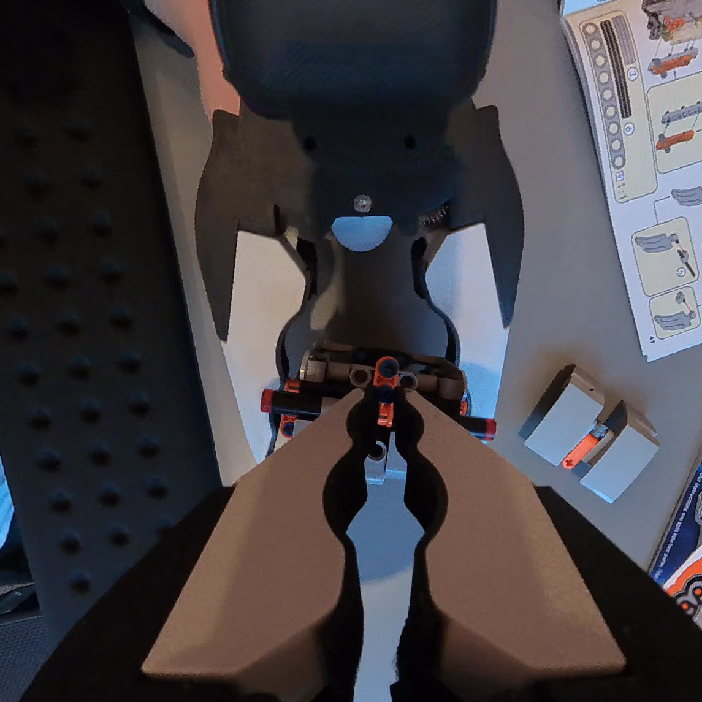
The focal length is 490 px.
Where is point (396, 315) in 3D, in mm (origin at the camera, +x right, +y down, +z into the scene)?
(26, -17, 276)

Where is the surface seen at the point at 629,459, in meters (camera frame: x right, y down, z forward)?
(0.154, 0.060, 0.252)

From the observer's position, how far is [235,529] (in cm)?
8.4

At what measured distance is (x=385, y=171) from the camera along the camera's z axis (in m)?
0.17

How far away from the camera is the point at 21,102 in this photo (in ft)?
0.85

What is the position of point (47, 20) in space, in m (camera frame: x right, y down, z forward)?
(-0.132, -0.141, 0.262)

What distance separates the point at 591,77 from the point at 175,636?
309mm

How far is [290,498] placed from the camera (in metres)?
0.09

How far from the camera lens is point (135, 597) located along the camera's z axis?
0.236 feet

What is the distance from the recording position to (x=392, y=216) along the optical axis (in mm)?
172

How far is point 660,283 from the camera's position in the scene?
0.27 metres

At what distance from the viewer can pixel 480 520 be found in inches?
3.23

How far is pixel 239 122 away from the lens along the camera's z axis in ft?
0.54
